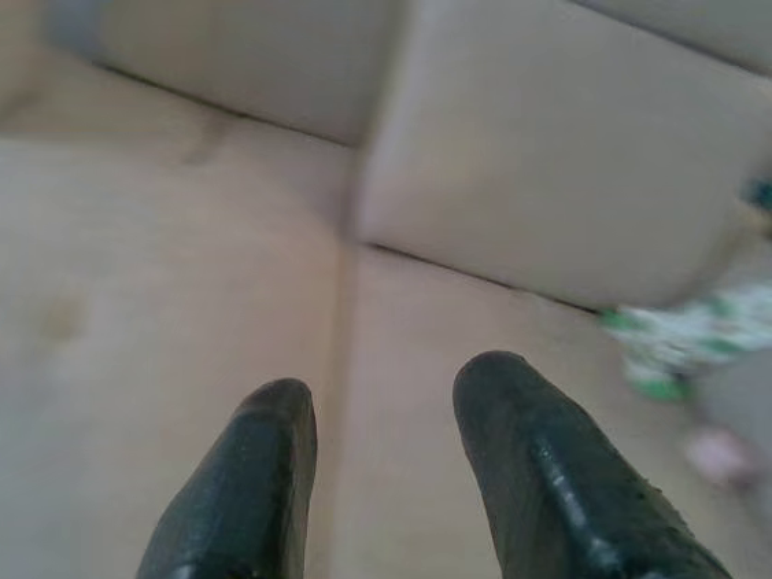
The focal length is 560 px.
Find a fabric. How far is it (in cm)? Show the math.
Location: (562, 154)
Edges: (387, 97), (730, 203)
Apparent size = √((730 − 387)² + (203 − 97)²) = 359 px
True size ≈ 56.3 cm
Depth = focal length × true size ÷ apparent size = 560 × 56.3 ÷ 359 = 87.8 cm
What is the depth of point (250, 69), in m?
1.04
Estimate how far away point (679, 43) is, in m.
0.82
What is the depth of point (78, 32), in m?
1.05
